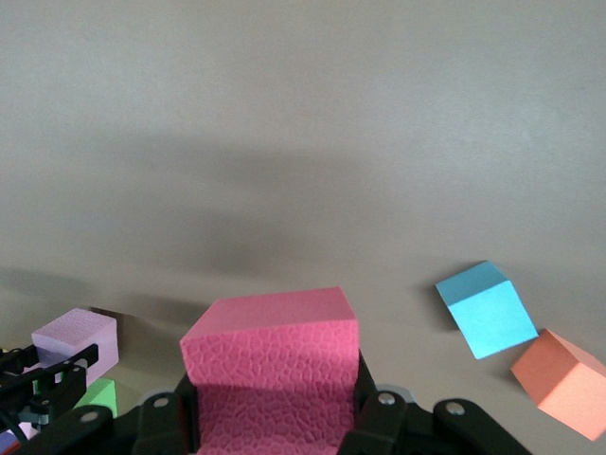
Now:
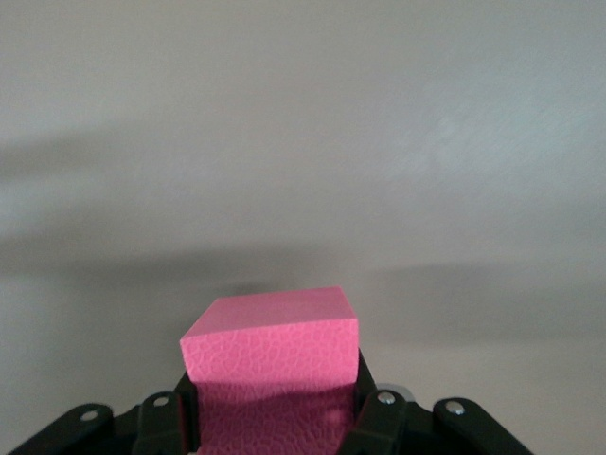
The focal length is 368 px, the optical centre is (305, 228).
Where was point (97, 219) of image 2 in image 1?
[3, 161]
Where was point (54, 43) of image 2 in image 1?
out of view
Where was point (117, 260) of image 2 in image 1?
[15, 195]
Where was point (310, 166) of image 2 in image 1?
[160, 169]
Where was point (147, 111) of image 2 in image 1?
[49, 90]
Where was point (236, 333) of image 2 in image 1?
moved
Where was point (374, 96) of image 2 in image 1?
[213, 131]
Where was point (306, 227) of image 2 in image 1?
[150, 212]
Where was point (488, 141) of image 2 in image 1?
[283, 189]
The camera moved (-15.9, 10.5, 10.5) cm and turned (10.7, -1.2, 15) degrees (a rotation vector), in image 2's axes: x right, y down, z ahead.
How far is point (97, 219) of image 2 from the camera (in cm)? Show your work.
Match in image 1: (3, 161)
Lens distortion: small
With the camera's turn undone = (3, 161) rotated by (-10.7, 1.2, -15) degrees = (17, 308)
Parallax in y = 308 − 219 = 89 px
Pixels from centre = 308 − 228 = 80 px
Depth = (focal length × move down − pixels from centre × move ahead) / parallax = (368 × 10.5 − 80 × 10.5) / 89 = (3864 − 840) / 89 = 3024 / 89 = 34.0 cm
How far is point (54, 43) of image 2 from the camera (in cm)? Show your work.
Match in image 1: out of view, so can't triangulate
Depth by eye ≈ 32.9 cm
